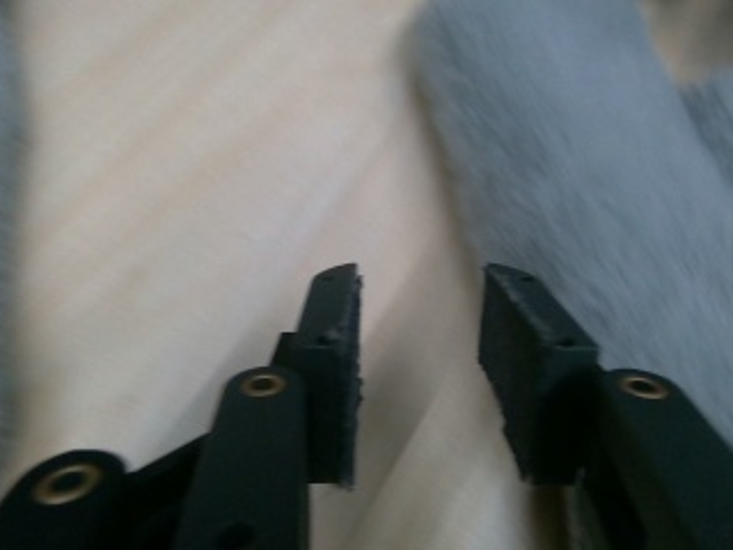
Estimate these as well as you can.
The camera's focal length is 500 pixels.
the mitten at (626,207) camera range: 136 mm
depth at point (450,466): 124 mm
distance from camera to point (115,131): 154 mm
